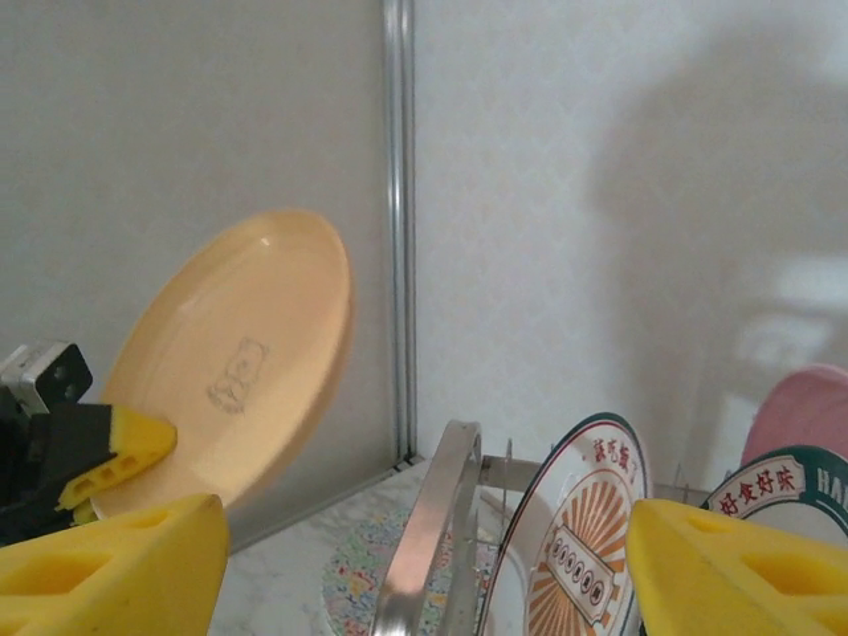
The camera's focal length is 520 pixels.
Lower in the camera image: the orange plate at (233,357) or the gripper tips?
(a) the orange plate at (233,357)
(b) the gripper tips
(b)
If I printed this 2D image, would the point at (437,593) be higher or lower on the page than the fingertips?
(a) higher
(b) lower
(b)
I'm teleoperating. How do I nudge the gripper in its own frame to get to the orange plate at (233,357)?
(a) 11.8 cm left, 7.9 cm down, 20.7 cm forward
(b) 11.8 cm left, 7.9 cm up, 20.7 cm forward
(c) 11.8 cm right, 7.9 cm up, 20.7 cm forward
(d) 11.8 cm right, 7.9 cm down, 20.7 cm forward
(a)
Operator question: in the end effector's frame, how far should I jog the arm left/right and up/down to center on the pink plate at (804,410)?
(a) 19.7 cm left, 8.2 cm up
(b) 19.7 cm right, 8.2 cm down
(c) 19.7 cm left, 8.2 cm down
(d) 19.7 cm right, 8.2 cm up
(b)
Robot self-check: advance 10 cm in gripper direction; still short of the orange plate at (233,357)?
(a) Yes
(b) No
(a)
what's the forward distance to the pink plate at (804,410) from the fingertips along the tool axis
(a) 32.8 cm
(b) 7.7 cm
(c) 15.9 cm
(c)
